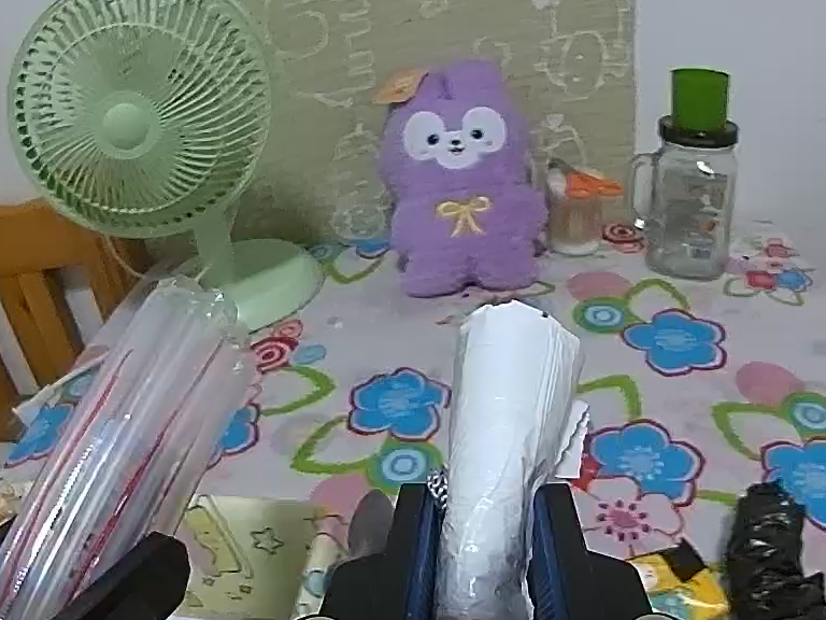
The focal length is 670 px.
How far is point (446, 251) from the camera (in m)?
0.565
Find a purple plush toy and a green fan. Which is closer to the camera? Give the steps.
Purple plush toy: pixel (453, 156), depth ≈ 56.0 cm
Green fan: pixel (142, 79), depth ≈ 39.6 cm
Compare the depths: 39.6 < 56.0
Closer to the camera: green fan
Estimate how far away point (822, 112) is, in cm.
63.7
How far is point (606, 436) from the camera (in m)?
0.418
